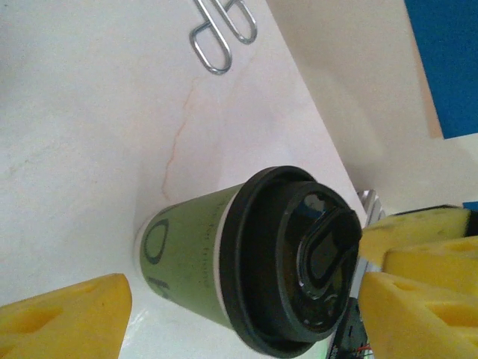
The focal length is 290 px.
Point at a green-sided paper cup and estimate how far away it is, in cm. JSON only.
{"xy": [256, 254], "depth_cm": 11.7}
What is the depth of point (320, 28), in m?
0.411
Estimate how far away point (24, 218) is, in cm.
15.5
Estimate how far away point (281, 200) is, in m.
0.125
